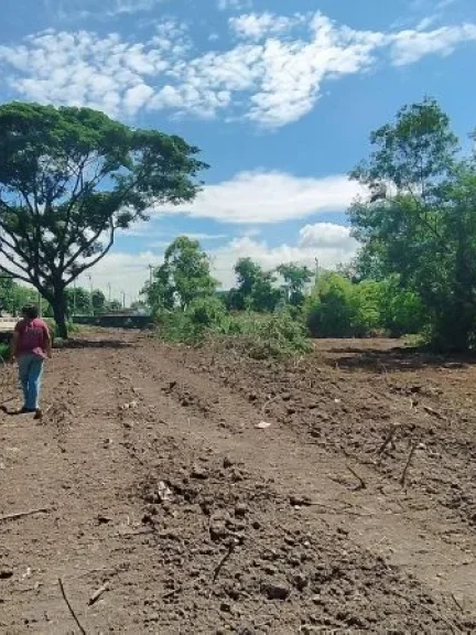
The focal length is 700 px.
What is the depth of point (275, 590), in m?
3.918
